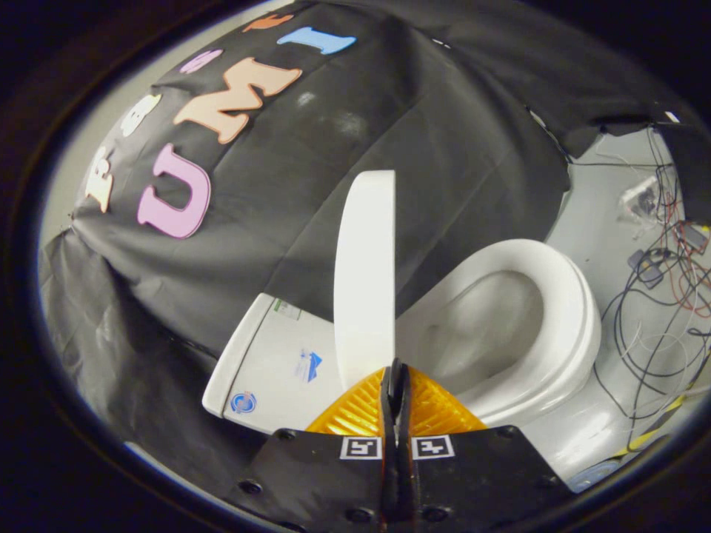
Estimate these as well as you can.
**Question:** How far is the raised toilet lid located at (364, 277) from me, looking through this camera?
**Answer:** Its depth is about 5.5 inches.

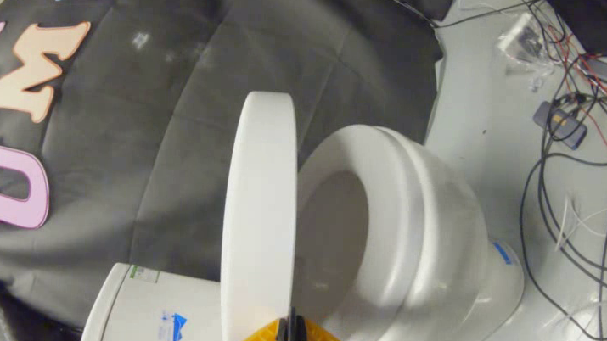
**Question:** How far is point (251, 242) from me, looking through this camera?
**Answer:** Its depth is about 5.2 inches.

